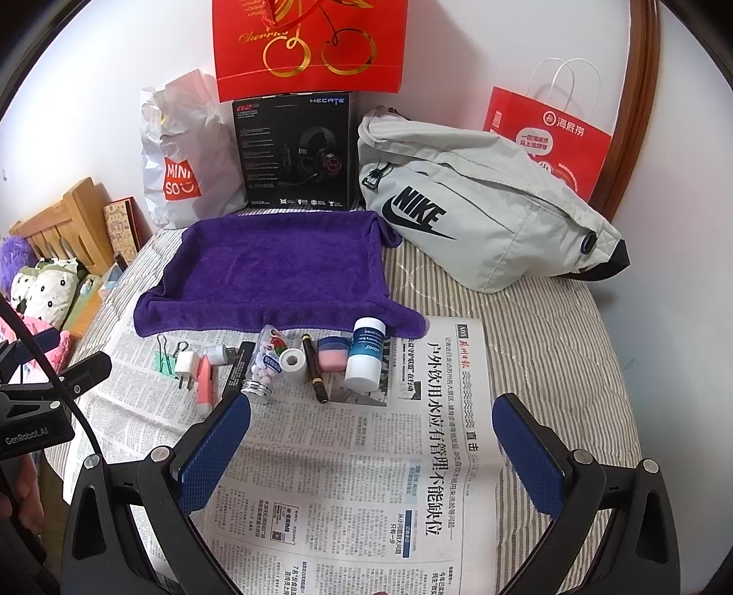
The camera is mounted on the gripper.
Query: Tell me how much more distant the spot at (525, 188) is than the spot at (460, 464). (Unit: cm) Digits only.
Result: 5.5
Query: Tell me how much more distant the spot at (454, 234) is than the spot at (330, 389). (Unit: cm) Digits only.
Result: 7.4
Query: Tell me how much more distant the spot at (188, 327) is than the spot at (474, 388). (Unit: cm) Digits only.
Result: 4.4
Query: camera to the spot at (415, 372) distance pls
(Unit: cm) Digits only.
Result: 30.7
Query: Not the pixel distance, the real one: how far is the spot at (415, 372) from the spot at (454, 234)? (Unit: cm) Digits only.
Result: 19.0
